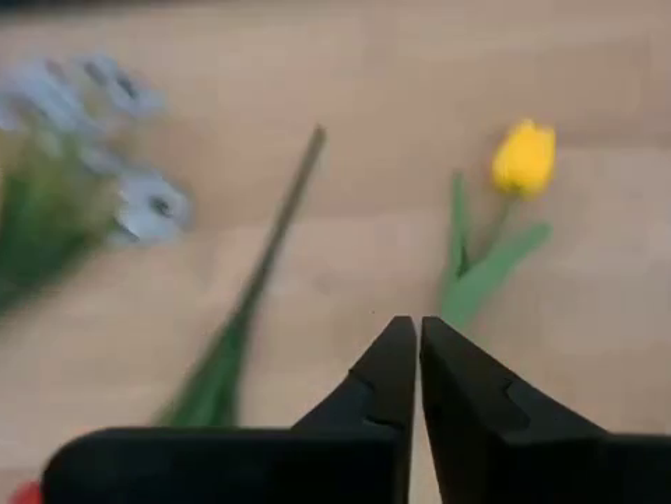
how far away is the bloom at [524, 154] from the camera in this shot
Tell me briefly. The camera is 10.3 inches from the bloom at [524, 154].
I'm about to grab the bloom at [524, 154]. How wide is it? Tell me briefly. 1.3 inches wide.
